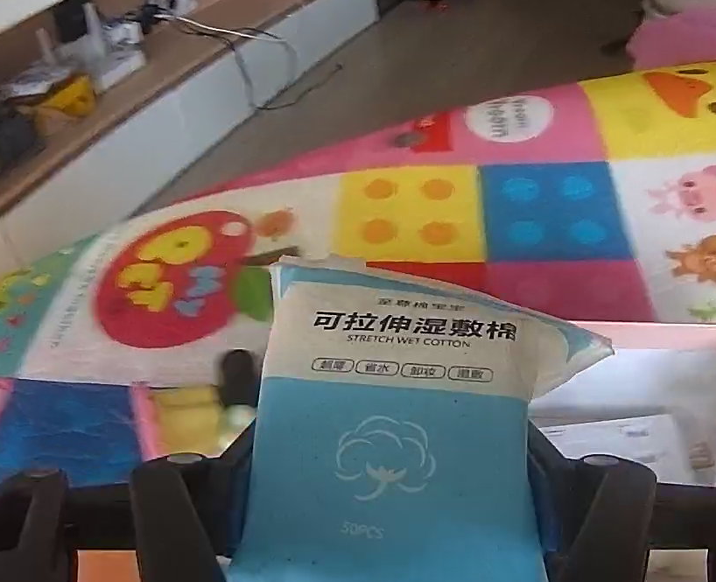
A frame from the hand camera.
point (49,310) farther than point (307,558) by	318 mm
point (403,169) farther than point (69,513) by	388 mm
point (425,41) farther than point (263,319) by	1701 mm
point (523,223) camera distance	421 mm
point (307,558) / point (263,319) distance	291 mm
